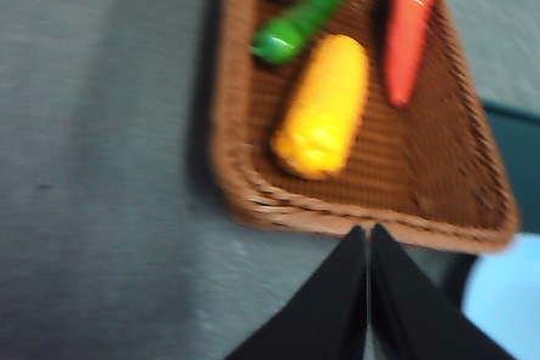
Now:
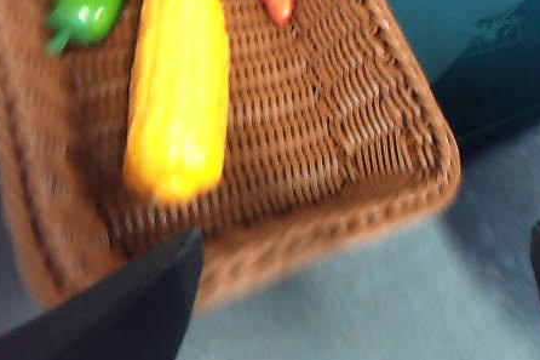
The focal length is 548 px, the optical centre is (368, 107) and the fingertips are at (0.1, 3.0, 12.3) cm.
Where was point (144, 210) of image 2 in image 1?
[270, 180]
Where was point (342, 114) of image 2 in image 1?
[424, 178]
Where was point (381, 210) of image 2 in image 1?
[451, 230]
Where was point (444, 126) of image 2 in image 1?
[512, 200]
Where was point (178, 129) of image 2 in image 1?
[325, 120]
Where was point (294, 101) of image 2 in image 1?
[389, 159]
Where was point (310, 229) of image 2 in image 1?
[396, 218]
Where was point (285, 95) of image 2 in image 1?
[383, 152]
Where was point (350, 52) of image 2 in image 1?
[445, 137]
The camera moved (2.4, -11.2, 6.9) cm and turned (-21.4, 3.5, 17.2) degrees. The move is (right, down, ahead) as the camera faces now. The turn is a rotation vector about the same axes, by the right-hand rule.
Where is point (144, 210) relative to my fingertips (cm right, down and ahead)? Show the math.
In image 1: (270, 180)
Lens distortion: small
With the camera's turn undone = (270, 180) rotated by (21.4, -3.5, -17.2) degrees = (229, 7)
Disparity in y = 7 - 210 = -203 px
Pixels from centre = 7 - 107 = -100 px
Depth = (focal length · move down - pixels from centre · move ahead) / disparity = (548 · (-11.2) - (-100) · 6.9) / (-203) = (-6137.6 - (-690)) / (-203) = -5447.6 / (-203) = 26.8 cm
Right of the camera = (x - centre x) · depth / focal length = (144 - 368) · 26.8 / 548 = -11.0 cm
Down from the camera = (y - centre y) · depth / focal length = (210 - 107) · 26.8 / 548 = 5.0 cm
Offset = (right, down, depth) - fingertips = (-11.0, 5.0, 26.8) - (0.1, 3.0, 12.3) = (-11.1, 2.0, 14.5) cm
Between the fingers? no
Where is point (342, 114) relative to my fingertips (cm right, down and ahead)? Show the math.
In image 1: (424, 178)
Lens distortion: small
With the camera's turn undone = (424, 178) rotated by (21.4, -3.5, -17.2) degrees = (379, -42)
Disparity in y = -42 - 114 = -156 px
Pixels from centre = -42 - 107 = -149 px
Depth = (focal length · move down - pixels from centre · move ahead) / disparity = (548 · (-11.2) - (-149) · 6.9) / (-156) = (-6137.6 - (-1028.1)) / (-156) = -5109.5 / (-156) = 32.8 cm
Right of the camera = (x - centre x) · depth / focal length = (342 - 368) · 32.8 / 548 = -1.6 cm
Down from the camera = (y - centre y) · depth / focal length = (114 - 107) · 32.8 / 548 = 0.4 cm
Offset = (right, down, depth) - fingertips = (-1.6, 0.4, 32.8) - (0.1, 3.0, 12.3) = (-1.7, -2.6, 20.5) cm
Between the fingers? no
